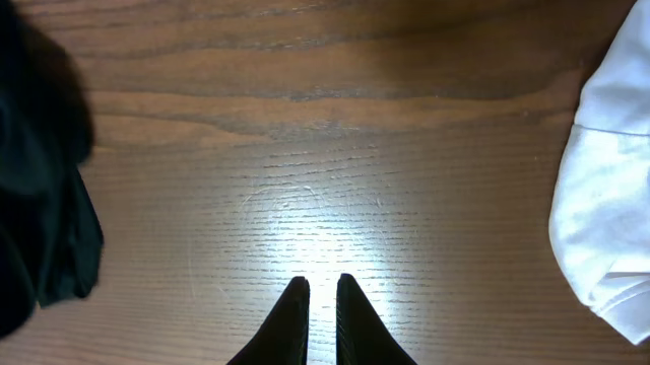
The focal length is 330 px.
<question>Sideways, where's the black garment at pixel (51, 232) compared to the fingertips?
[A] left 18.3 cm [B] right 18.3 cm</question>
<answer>A</answer>
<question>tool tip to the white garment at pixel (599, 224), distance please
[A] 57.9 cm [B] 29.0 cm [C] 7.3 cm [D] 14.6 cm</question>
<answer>D</answer>
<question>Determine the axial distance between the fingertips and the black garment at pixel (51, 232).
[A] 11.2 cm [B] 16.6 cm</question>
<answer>A</answer>
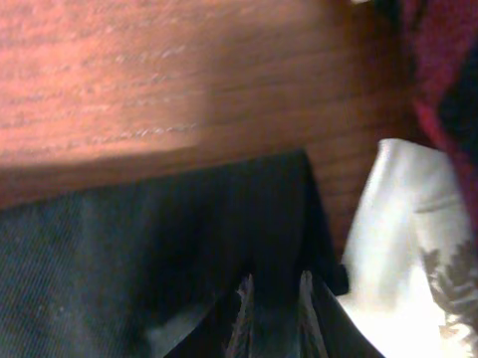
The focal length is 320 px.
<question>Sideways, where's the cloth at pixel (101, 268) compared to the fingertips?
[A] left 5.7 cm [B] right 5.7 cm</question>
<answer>A</answer>
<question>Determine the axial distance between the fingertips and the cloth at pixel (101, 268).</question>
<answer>1.1 cm</answer>
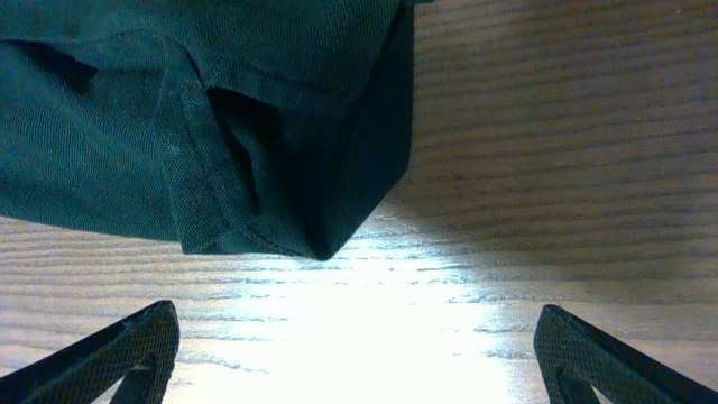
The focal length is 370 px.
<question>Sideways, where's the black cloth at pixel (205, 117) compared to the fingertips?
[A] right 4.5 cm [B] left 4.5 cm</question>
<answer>B</answer>
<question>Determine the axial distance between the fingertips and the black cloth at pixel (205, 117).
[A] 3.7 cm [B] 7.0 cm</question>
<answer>A</answer>
